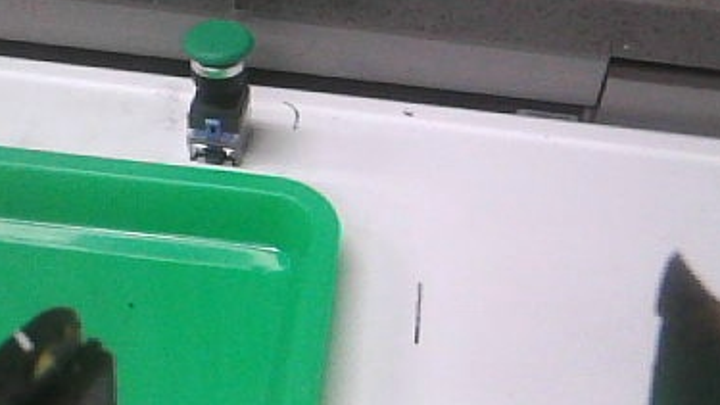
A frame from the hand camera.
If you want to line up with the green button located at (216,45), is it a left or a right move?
Left.
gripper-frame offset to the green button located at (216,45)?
Left 0.080 meters, down 0.072 meters, forward 0.381 meters.
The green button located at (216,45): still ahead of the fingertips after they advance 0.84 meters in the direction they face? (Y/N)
N.
